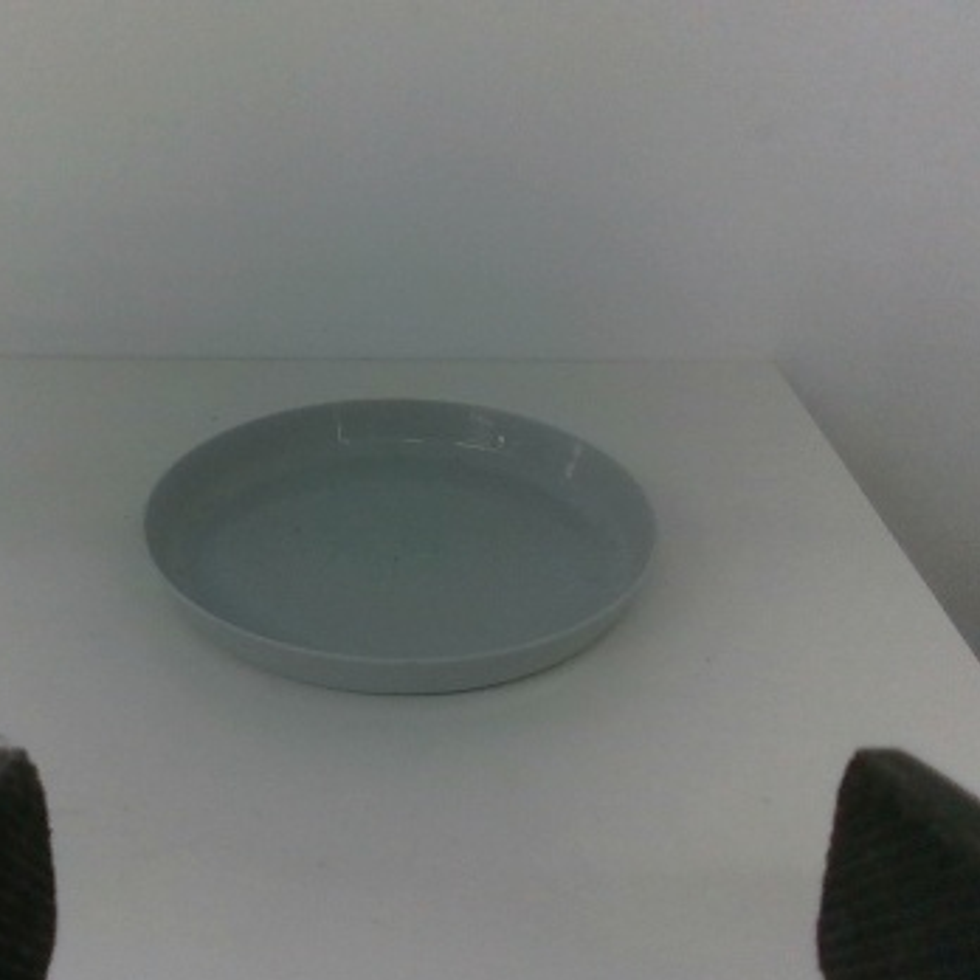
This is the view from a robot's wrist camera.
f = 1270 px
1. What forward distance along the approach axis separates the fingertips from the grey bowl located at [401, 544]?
345 millimetres
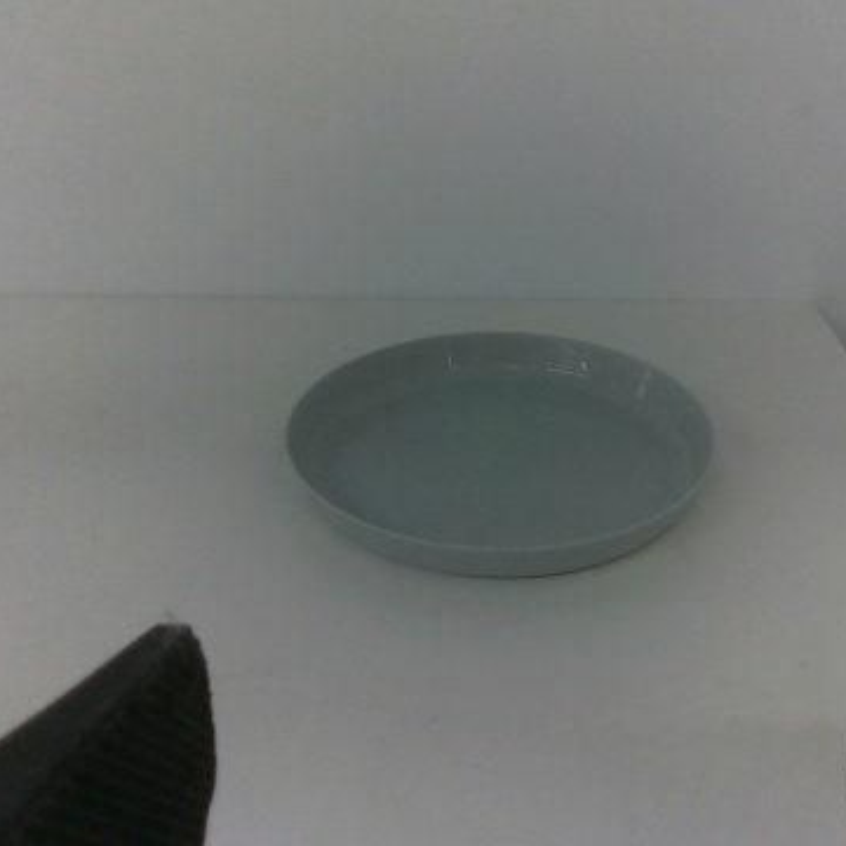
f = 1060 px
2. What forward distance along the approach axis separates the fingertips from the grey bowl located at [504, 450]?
349 millimetres
